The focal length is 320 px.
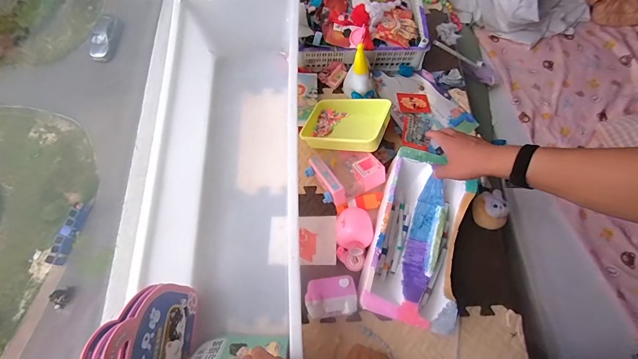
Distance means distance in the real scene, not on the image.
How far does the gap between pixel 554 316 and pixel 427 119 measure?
0.62 m

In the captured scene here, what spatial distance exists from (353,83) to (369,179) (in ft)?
0.89

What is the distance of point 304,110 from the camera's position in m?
0.83

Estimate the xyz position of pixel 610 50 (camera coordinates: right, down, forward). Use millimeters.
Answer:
(1071, -475, 1168)

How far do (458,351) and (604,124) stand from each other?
876mm

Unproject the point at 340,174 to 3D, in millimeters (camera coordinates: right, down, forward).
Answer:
(54, -13, 785)

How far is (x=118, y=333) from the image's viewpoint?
17.82 inches

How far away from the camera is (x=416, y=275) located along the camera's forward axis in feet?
2.07

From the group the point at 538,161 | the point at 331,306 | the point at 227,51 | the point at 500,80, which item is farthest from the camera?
the point at 500,80

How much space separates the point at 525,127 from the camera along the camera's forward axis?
1.04m

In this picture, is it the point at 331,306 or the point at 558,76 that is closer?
the point at 331,306

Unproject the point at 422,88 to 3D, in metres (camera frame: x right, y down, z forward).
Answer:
(0.288, -0.252, 0.883)

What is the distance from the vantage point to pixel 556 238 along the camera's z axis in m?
0.88

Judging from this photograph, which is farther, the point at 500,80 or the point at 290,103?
the point at 500,80

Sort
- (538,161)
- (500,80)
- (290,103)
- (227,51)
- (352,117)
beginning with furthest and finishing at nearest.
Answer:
(500,80) > (227,51) > (352,117) > (290,103) > (538,161)

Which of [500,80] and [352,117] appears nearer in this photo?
[352,117]

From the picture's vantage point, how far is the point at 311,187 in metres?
0.78

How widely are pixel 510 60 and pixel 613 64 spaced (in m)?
0.37

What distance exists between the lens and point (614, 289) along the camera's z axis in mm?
848

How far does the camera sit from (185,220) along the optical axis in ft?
2.97

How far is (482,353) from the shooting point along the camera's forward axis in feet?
2.13

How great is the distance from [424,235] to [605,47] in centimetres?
114.8

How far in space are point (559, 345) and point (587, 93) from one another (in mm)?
828
